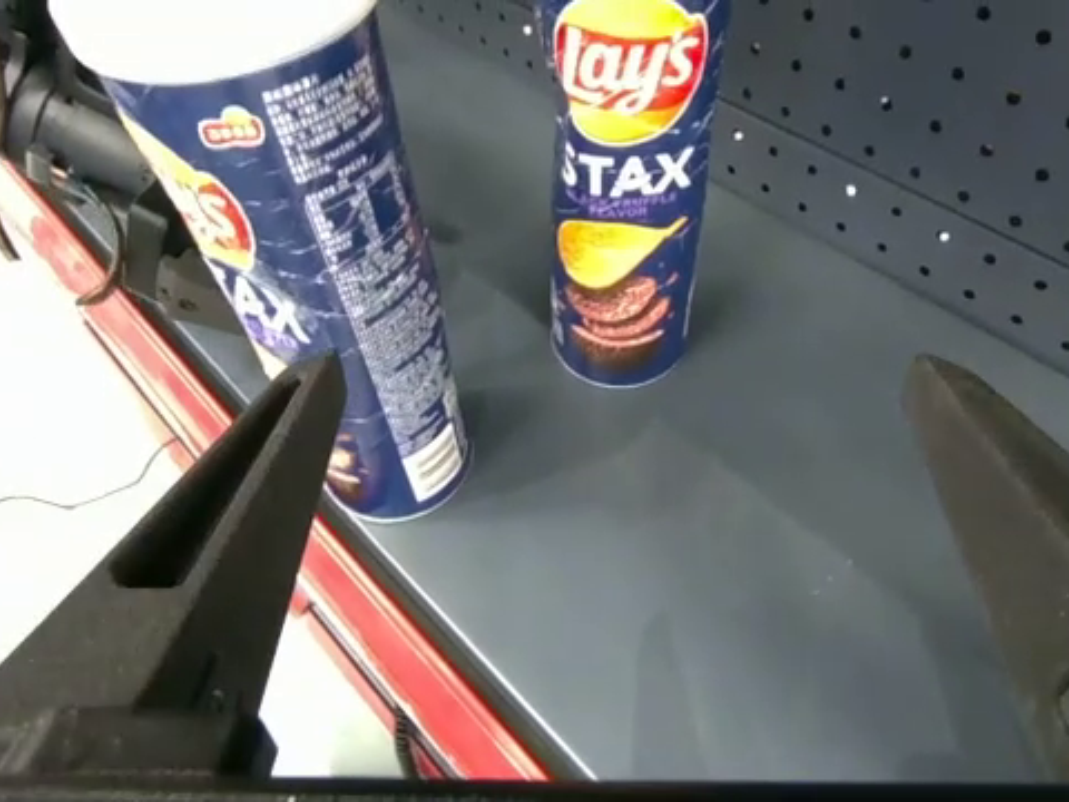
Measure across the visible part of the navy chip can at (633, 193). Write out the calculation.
Physical size ≈ 5.3 cm
Edge pixels: (553, 193), (704, 193)
Size in pixels = 704 - 553 = 151 px
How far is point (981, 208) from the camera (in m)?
0.326
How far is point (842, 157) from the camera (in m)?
0.362
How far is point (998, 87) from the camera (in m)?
0.294
